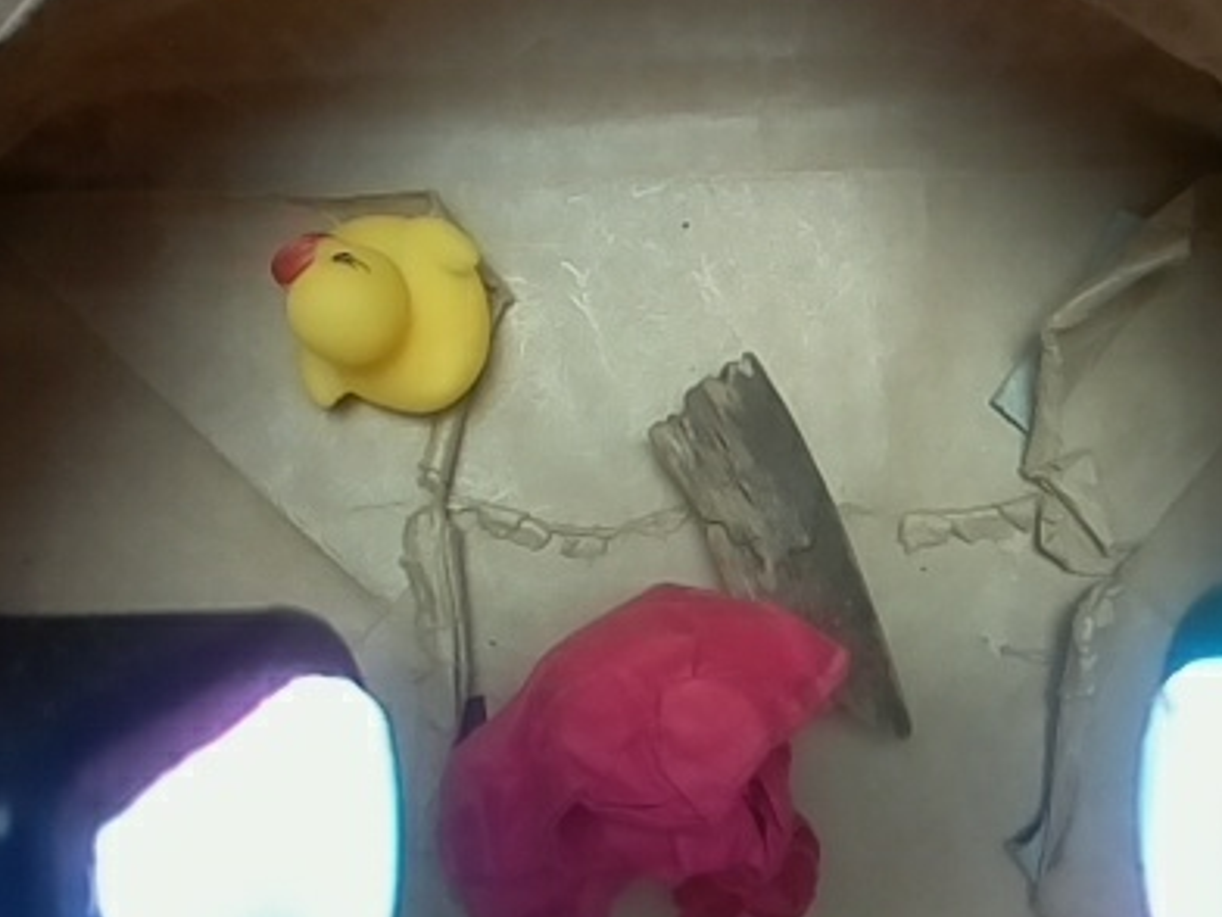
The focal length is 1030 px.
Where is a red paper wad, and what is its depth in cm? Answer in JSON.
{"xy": [643, 765], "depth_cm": 13.0}
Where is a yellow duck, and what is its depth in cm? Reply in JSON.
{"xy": [391, 313], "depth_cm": 16.2}
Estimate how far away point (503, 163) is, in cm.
18.8
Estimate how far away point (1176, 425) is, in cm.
19.1
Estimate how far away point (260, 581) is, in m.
0.174
